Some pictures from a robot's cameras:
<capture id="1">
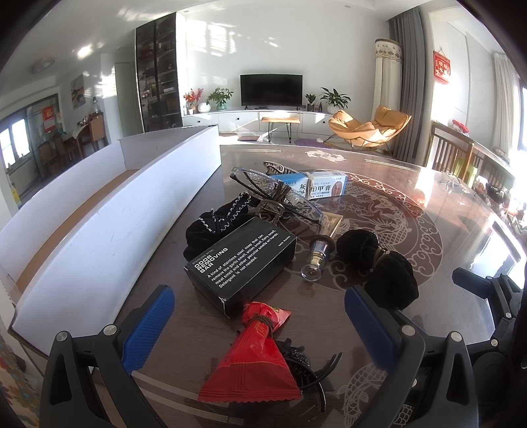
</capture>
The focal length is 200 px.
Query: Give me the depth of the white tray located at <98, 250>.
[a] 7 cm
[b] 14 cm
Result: [b] 14 cm
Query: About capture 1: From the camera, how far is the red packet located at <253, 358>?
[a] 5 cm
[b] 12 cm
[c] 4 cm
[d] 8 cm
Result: [d] 8 cm
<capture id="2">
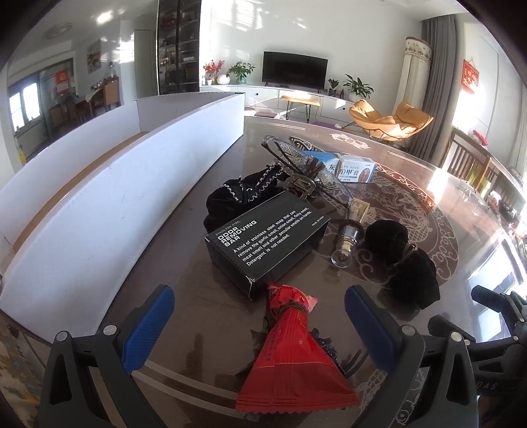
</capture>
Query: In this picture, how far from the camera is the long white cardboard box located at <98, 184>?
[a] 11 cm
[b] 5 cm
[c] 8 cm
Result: [a] 11 cm
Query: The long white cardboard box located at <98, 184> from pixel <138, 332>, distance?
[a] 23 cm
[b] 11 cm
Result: [b] 11 cm
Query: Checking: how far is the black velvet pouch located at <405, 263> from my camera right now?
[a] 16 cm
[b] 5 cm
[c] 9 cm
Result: [a] 16 cm
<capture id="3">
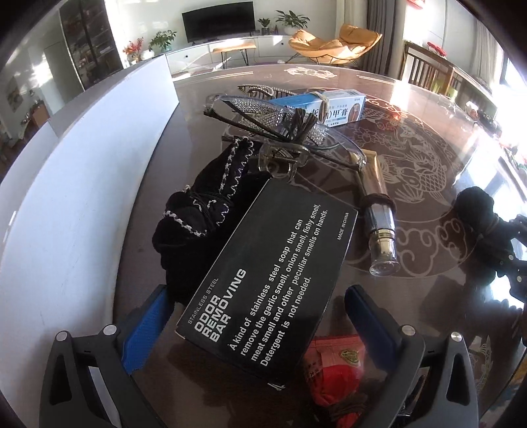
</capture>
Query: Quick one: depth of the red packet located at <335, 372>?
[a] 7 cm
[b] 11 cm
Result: [a] 7 cm
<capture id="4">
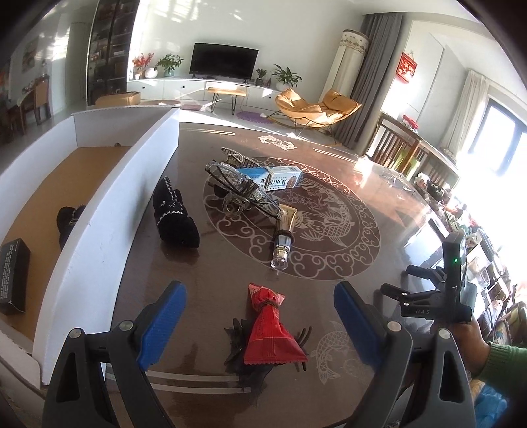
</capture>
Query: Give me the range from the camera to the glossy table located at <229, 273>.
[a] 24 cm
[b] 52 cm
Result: [a] 24 cm
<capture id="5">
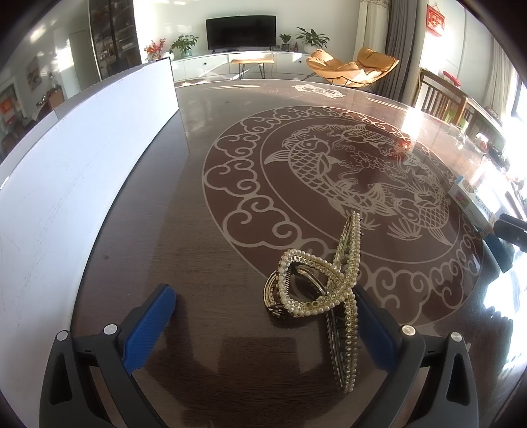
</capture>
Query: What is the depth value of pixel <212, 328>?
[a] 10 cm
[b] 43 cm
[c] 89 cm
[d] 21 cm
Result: [a] 10 cm
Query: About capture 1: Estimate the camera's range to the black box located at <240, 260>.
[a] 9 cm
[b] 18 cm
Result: [b] 18 cm
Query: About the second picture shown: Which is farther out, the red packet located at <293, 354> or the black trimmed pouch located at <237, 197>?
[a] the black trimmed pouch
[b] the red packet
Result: [a] the black trimmed pouch
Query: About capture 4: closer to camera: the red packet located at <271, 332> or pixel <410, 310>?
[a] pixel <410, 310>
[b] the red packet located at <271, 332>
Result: [b] the red packet located at <271, 332>
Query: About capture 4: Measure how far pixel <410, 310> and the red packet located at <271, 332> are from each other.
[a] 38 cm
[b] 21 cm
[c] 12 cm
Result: [b] 21 cm
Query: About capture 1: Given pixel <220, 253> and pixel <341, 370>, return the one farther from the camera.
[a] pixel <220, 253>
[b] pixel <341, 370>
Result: [a] pixel <220, 253>
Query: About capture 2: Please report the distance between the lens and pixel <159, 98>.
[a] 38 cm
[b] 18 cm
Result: [a] 38 cm
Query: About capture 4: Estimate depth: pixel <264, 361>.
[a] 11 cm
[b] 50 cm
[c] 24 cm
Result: [a] 11 cm
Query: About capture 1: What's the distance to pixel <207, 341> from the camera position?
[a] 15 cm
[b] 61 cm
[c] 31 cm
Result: [a] 15 cm
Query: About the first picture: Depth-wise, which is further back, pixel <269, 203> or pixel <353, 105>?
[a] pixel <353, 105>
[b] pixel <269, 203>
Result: [a] pixel <353, 105>
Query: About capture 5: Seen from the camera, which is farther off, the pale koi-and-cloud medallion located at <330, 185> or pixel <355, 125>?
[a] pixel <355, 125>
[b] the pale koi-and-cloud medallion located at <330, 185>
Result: [a] pixel <355, 125>
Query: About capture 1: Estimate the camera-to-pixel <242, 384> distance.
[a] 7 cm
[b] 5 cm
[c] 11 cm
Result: [a] 7 cm
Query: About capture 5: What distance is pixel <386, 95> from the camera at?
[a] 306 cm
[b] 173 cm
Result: [b] 173 cm
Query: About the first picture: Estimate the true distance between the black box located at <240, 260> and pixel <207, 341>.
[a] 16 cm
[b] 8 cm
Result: [b] 8 cm
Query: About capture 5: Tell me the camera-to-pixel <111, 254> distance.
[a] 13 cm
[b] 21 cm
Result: [a] 13 cm
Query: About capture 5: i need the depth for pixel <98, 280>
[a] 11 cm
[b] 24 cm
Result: [a] 11 cm
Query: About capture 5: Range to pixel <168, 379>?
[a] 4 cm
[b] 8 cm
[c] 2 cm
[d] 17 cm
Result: [b] 8 cm
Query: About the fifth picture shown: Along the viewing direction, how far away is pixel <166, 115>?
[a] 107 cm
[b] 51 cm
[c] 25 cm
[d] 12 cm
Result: [c] 25 cm
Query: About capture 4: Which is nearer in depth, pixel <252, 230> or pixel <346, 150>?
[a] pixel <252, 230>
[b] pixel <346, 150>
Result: [a] pixel <252, 230>
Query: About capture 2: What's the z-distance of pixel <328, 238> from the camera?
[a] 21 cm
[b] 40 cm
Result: [a] 21 cm
